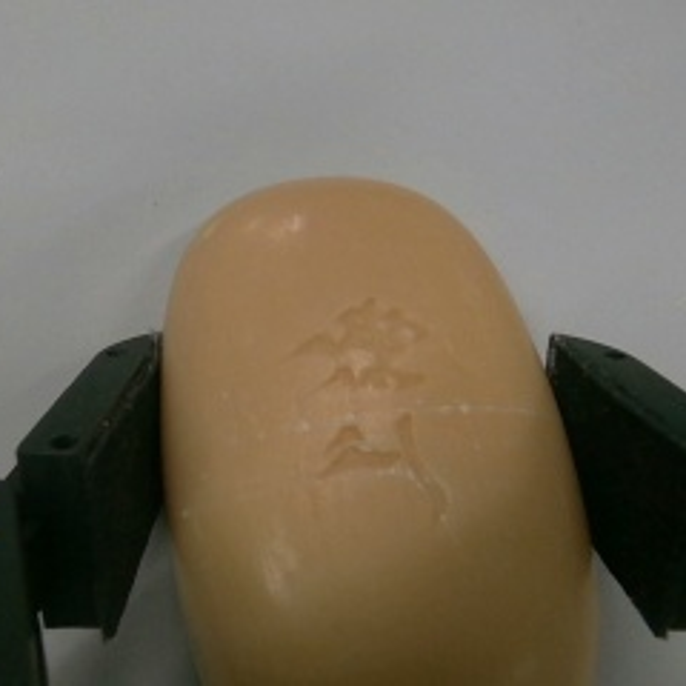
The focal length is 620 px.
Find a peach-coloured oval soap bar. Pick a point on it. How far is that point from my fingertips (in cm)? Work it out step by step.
Where the fingertips would meet: pixel (344, 384), depth: about 11.4 cm
Peach-coloured oval soap bar: pixel (381, 544), depth: about 6.9 cm
Forward = object depth - fingertip depth = 6.9 - 11.4 = -4.5 cm
Right of the fingertips: about 0.0 cm
Down from the fingertips: about 1.5 cm
Straight-line distance = sqrt(forward^2 + right^2 + down^2) = sqrt((-4.5)^2 + 0.0^2 + 1.5^2) = 4.7 cm
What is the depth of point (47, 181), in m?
0.127
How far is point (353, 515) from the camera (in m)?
0.070
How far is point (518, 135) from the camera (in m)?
0.133
